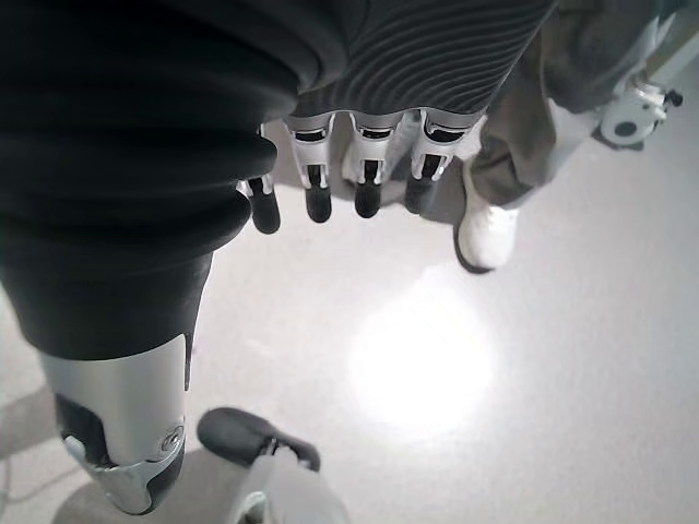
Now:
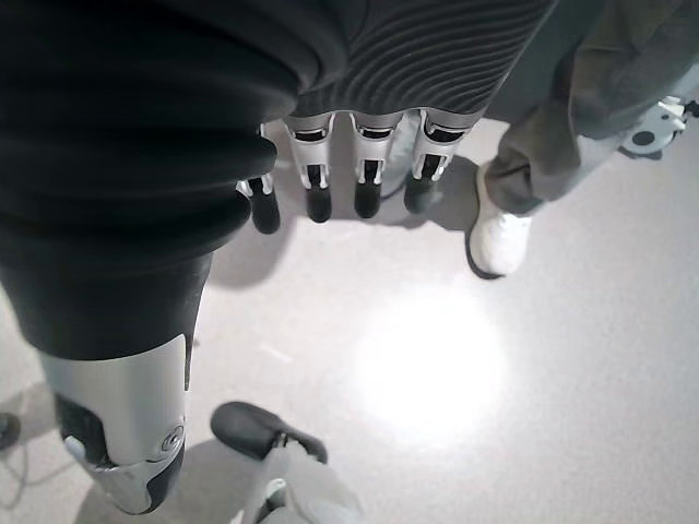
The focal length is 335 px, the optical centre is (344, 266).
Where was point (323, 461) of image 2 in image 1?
[315, 466]
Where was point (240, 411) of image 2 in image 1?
[228, 417]
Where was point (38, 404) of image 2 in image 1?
[14, 416]
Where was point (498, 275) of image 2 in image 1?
[487, 269]
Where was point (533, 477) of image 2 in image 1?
[529, 472]
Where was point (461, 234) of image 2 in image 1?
[450, 228]
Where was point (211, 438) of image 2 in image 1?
[198, 446]
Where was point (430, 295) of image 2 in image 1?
[421, 291]
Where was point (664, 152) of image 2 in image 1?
[646, 142]
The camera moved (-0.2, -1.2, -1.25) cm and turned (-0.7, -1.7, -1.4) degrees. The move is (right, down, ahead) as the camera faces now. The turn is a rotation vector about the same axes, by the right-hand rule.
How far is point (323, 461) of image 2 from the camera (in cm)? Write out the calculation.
In image 1: (315, 466)
Lens distortion: small
Without the rotation = (315, 466) rotated by (0.7, 1.7, 1.4) degrees = (320, 459)
Disparity in x = 320 - 323 = -3 px, too small to triangulate
Depth by eye: about 54.7 cm
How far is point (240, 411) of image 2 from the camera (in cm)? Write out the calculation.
In image 1: (228, 417)
Lens distortion: small
Without the rotation = (228, 417) rotated by (0.7, 1.7, 1.4) degrees = (236, 408)
Disparity in x = 236 - 240 = -4 px, too small to triangulate
Depth by eye: about 56.7 cm
